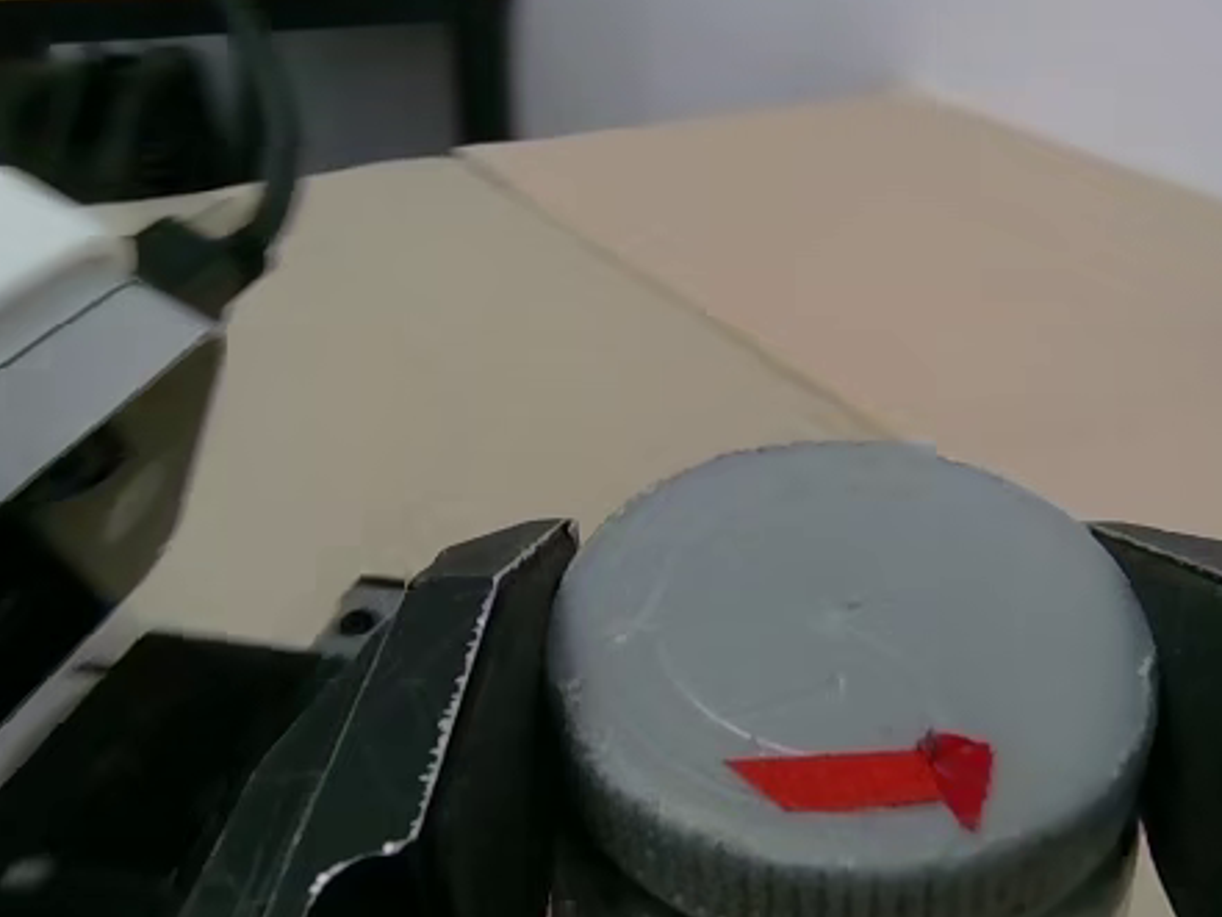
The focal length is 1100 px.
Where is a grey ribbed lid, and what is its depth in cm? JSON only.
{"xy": [852, 663], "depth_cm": 7.9}
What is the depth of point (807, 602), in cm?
8.4
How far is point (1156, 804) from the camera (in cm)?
8.4
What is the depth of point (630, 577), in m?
0.086
